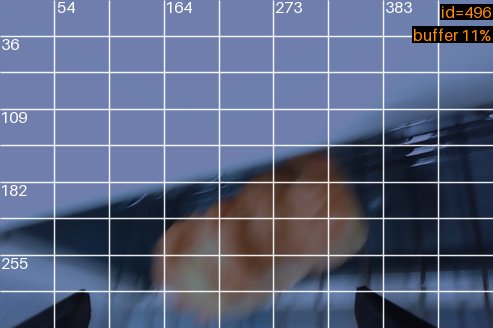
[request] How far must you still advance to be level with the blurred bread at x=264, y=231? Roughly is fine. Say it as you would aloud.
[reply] forty-one millimetres
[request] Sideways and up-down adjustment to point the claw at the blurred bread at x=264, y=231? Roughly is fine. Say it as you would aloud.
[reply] right: sixteen millimetres; up: five millimetres
